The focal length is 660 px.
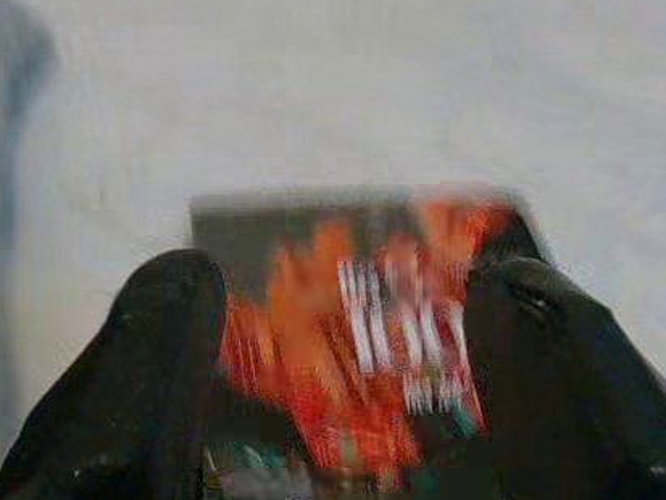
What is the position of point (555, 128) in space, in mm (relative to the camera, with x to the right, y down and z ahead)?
(120, -65, 359)

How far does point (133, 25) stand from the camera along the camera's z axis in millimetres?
354

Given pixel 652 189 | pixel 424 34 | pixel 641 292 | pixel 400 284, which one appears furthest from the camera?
pixel 424 34

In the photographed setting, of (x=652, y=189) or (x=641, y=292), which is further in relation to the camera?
(x=652, y=189)

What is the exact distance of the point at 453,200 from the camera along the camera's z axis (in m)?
0.280

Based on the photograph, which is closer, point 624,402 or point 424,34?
point 624,402

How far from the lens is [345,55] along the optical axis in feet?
1.231

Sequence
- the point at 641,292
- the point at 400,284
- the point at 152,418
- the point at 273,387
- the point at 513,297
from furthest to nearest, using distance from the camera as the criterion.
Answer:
the point at 641,292, the point at 400,284, the point at 273,387, the point at 513,297, the point at 152,418

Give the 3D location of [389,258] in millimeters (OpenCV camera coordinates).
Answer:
(21, 4, 251)

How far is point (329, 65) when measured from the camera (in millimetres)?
363

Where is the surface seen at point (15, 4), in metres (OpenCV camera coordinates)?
(-0.148, -0.115, 0.294)

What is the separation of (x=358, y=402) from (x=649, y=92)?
30.5 cm

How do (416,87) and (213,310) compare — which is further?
(416,87)

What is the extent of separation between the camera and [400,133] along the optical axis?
0.328 meters

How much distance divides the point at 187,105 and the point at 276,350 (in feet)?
0.489

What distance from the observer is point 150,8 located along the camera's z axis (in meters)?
0.371

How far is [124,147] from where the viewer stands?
282 mm

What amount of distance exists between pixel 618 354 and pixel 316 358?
0.153 meters

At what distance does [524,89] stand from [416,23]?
0.278 feet

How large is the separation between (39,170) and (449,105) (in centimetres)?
21.1

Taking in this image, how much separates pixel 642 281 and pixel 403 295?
0.114m

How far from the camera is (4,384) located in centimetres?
19.5

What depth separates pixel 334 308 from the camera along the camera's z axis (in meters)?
0.232
